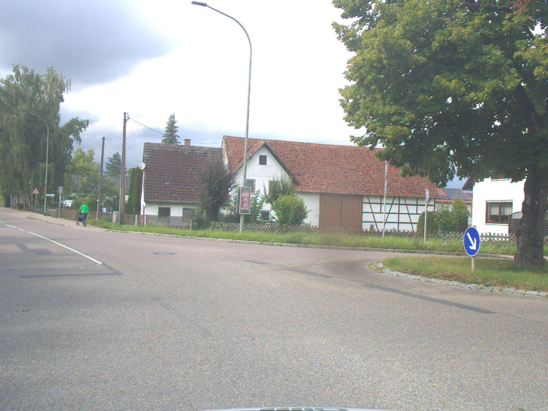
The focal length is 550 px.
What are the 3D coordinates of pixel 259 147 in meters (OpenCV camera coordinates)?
(-1.29, -4.92, 49.21)

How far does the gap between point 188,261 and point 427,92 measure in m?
7.68

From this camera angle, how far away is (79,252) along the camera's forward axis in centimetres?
1759

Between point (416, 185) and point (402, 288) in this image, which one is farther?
point (416, 185)

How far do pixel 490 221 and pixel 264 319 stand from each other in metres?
34.2

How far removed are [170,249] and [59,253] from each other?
12.2ft

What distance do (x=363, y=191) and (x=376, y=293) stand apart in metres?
42.7

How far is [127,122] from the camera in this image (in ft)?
139

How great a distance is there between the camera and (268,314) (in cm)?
767

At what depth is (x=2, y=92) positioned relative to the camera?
7025cm

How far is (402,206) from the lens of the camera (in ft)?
176

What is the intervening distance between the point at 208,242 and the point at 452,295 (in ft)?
51.3

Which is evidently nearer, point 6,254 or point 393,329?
point 393,329

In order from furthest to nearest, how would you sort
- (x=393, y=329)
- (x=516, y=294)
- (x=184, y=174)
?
1. (x=184, y=174)
2. (x=516, y=294)
3. (x=393, y=329)

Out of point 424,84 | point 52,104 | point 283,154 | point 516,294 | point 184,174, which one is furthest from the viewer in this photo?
point 52,104

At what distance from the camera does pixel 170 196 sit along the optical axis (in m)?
47.7

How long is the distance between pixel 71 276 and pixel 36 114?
225 ft

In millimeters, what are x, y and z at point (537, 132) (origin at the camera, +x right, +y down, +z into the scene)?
(6116, -1604, 12805)

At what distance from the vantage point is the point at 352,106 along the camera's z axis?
13.3 metres

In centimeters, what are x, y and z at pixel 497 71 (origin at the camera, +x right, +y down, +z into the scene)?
(463, -265, 1142)

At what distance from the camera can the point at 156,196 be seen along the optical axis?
47.3 meters

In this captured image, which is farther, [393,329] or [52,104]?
[52,104]

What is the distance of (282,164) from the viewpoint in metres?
49.8
